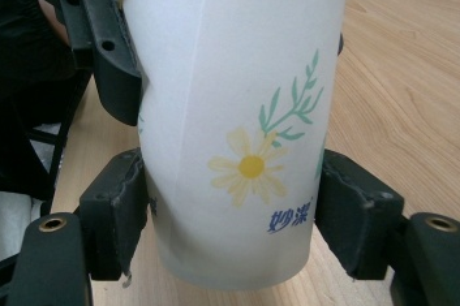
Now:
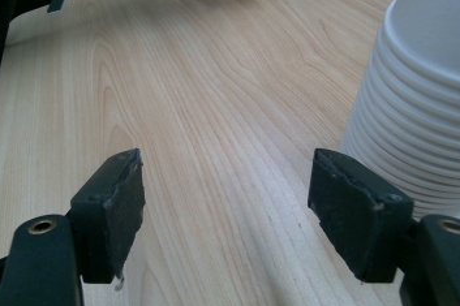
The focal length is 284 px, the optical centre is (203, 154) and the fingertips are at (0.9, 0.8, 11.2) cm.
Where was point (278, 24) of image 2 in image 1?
[355, 90]
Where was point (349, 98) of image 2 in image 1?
[453, 196]
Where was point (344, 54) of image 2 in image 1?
[441, 134]
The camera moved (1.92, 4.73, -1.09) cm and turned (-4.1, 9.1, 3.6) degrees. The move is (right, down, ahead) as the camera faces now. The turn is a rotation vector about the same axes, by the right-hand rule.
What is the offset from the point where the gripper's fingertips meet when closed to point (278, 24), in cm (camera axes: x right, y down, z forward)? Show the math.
Match in image 1: (355, 90)
Lens distortion: small
With the camera's turn undone = (355, 90) rotated by (4.1, -9.1, -3.6) degrees = (299, 66)
Disparity in y = 66 - 24 = 42 px
Pixels from centre = 66 - 154 = -88 px
Depth = (focal length * move down - pixels from centre * move ahead) / disparity = (284 * 4.73 - (-88) * (-1.09)) / 42 = (1343.32 - 95.92) / 42 = 1247.4 / 42 = 29.7 cm
Right of the camera ~ 8.0 cm
Down from the camera ~ -13.8 cm
From the fingertips = (right, down, depth) - fingertips = (8.0, -13.8, 29.7) - (0.9, 0.8, 11.2) = (7.1, -14.6, 18.5) cm
If I closed now, would that point be between the fingertips? no
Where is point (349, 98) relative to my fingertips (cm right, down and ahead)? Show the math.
Match in image 1: (453, 196)
Lens distortion: small
With the camera's turn undone = (453, 196) rotated by (4.1, -9.1, -3.6) degrees = (382, 159)
Disparity in y = 159 - 98 = 61 px
Pixels from centre = 159 - 154 = 5 px
Depth = (focal length * move down - pixels from centre * move ahead) / disparity = (284 * 4.73 - 5 * (-1.09)) / 61 = (1343.32 - (-5.45)) / 61 = 1348.77 / 61 = 22.1 cm
Right of the camera = (x - centre x) * depth / focal length = (349 - 203) * 22.1 / 284 = 11.4 cm
Down from the camera = (y - centre y) * depth / focal length = (98 - 154) * 22.1 / 284 = -4.4 cm
From the fingertips = (right, down, depth) - fingertips = (11.4, -4.4, 22.1) - (0.9, 0.8, 11.2) = (10.5, -5.2, 10.9) cm
If I closed now, would that point be between the fingertips? no
